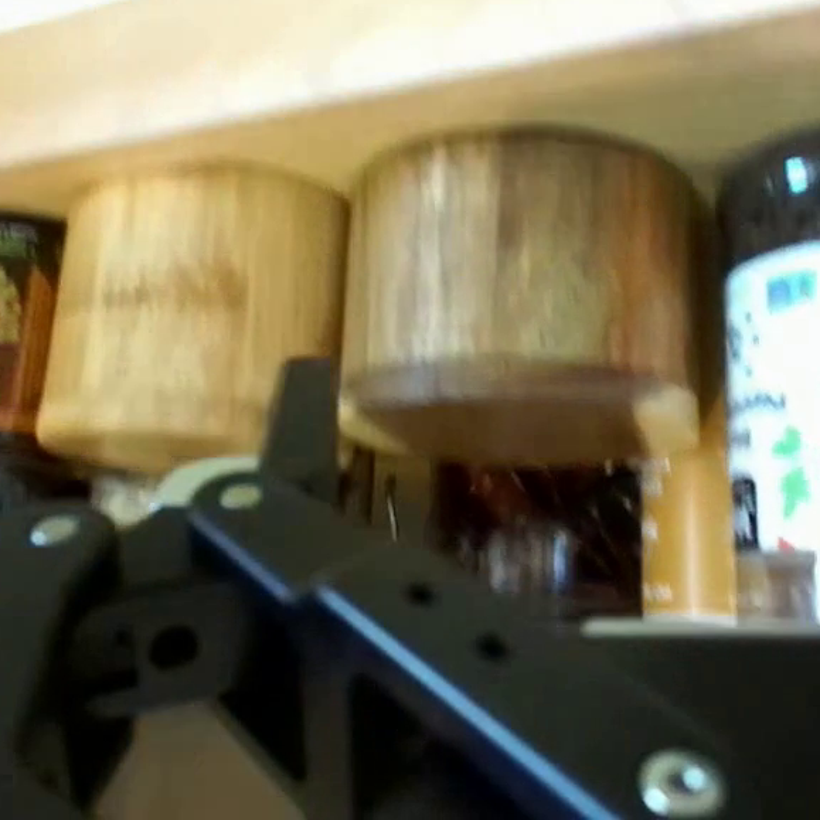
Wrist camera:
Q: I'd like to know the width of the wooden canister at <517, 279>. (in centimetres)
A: 8.6 cm
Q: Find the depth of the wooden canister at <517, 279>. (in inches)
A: 9.3 in
